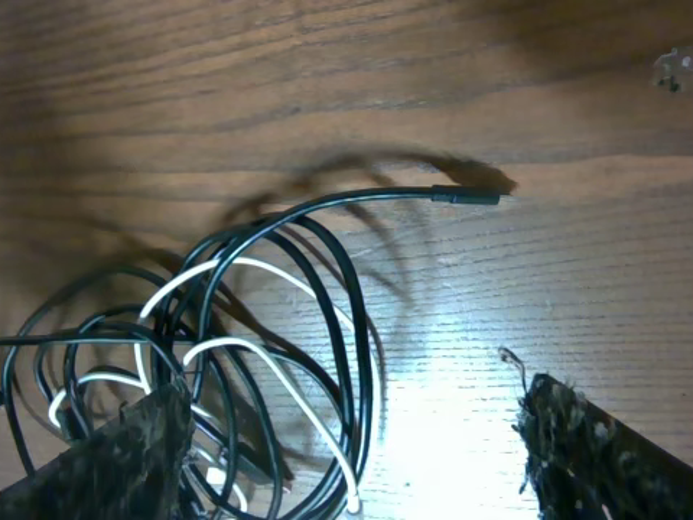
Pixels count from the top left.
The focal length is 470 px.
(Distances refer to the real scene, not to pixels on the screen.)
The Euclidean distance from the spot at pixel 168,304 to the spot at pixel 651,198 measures 21.5 cm.
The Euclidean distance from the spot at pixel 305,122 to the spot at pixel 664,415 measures 19.1 cm.
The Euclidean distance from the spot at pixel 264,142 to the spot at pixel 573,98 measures 12.5 cm.
